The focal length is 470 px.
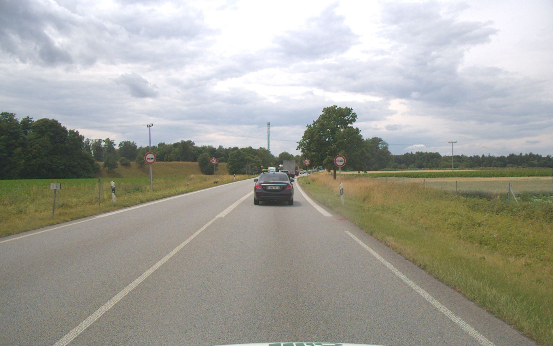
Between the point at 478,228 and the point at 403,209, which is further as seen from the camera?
the point at 403,209

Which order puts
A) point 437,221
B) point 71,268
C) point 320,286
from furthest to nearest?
point 437,221, point 71,268, point 320,286

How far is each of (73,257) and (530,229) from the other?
38.1 feet

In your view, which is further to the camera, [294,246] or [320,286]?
[294,246]

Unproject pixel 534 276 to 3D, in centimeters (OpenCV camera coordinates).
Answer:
(389, 155, 712)

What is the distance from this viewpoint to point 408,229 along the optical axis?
12115mm

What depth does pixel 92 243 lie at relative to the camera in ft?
31.3

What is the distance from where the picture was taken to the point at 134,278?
656 centimetres

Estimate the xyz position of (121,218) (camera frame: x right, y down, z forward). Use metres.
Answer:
(-5.12, 1.47, 14.90)

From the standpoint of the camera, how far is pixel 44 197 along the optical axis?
1146 inches

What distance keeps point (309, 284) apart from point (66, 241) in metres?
6.12

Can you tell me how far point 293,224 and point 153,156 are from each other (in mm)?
19147

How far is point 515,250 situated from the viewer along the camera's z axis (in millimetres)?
10373

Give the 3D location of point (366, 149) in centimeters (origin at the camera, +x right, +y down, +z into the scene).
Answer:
(1386, -323, 7557)

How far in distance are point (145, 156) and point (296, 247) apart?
22433 mm

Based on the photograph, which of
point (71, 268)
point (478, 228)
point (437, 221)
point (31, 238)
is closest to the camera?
point (71, 268)

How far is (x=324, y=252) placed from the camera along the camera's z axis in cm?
880

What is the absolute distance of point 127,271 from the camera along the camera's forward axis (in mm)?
7007

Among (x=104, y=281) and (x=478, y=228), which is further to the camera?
(x=478, y=228)

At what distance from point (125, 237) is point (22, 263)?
2989mm

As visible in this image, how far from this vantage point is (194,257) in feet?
26.6

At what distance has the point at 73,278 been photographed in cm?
655

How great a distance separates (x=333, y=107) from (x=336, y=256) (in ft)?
224
